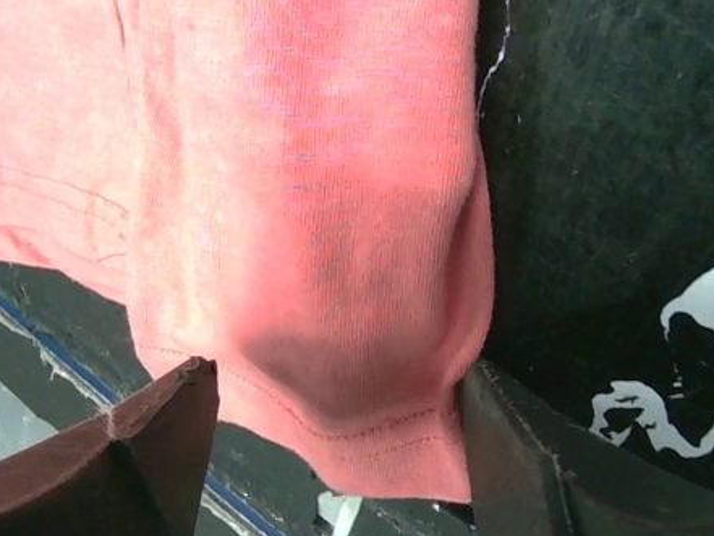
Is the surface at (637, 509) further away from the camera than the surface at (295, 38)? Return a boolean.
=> false
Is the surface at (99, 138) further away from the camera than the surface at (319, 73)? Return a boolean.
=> true
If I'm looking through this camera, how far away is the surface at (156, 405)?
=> around 11.1 cm
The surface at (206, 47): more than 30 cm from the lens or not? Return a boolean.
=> false
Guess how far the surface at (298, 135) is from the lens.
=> around 12.9 cm
